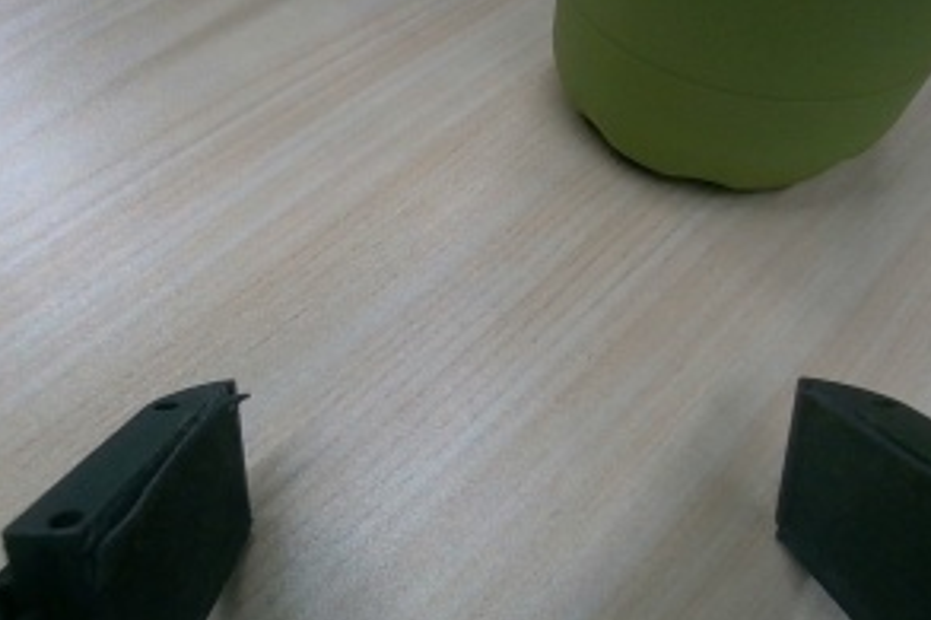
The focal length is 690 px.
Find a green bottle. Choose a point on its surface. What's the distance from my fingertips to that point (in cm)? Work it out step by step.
Where the fingertips would meet: pixel (519, 415), depth ≈ 11.4 cm
Green bottle: pixel (738, 84), depth ≈ 11.1 cm
Forward = object depth − fingertip depth = 11.1 − 11.4 = -0.3 cm
Right of the fingertips ≈ 3.5 cm
Down from the fingertips ≈ -5.4 cm
Straight-line distance = √(forward² + right² + down²) = √((-0.3)² + 3.5² + (-5.4)²) = 6.4 cm
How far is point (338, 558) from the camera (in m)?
0.101
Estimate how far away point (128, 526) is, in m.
0.063
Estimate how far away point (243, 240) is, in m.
0.129
